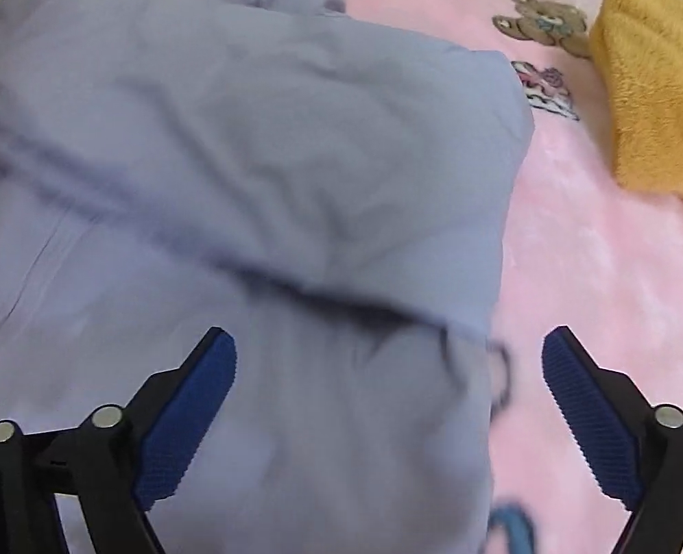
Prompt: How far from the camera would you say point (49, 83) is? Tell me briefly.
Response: Approximately 19.1cm.

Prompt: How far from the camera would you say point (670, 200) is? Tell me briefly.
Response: Approximately 29.3cm.

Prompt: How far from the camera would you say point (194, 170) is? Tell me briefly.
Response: Approximately 19.3cm.

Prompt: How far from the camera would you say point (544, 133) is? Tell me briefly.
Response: Approximately 33.2cm.

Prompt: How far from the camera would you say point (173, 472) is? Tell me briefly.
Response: Approximately 7.7cm.

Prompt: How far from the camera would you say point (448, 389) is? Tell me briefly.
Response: Approximately 17.7cm.

